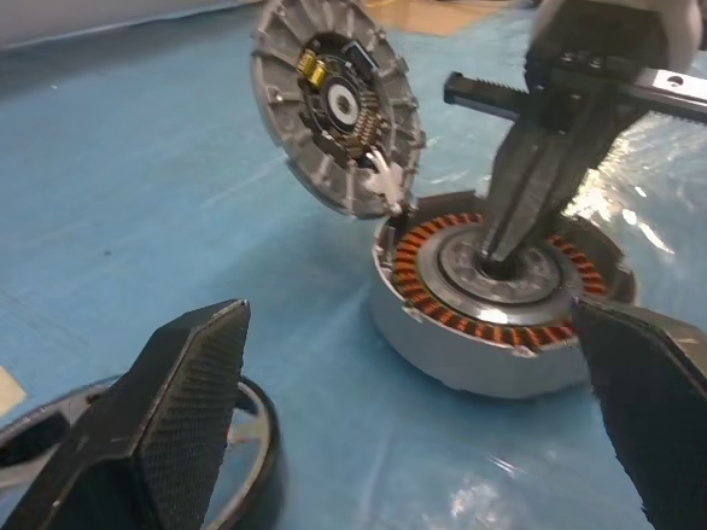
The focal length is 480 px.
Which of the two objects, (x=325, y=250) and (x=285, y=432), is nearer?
(x=285, y=432)

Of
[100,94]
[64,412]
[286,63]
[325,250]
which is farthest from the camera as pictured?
[100,94]

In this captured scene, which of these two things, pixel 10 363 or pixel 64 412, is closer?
pixel 64 412

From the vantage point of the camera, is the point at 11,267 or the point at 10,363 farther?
the point at 11,267

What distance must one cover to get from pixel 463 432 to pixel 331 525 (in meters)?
0.05

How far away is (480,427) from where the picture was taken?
0.16m

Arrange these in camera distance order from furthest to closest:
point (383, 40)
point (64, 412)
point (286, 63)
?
1. point (383, 40)
2. point (286, 63)
3. point (64, 412)

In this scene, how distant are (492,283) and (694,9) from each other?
4.53 inches

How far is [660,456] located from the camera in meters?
0.07

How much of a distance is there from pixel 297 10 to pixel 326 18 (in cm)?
1.5

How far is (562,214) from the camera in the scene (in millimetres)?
188

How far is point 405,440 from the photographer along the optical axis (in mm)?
156

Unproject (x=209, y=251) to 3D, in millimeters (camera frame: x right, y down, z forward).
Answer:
(-71, -6, 233)

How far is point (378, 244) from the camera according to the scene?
0.18 metres

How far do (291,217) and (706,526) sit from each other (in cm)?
22.1

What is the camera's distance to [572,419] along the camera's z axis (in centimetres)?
16.2

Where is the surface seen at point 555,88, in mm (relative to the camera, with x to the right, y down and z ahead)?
(75, -65, 172)

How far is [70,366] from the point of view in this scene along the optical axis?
0.18m

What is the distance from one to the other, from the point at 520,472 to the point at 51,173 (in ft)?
1.03

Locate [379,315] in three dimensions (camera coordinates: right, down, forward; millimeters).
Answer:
(10, 19, 170)

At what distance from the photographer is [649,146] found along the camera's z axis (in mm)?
350

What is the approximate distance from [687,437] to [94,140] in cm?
37.5

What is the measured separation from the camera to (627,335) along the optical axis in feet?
0.26
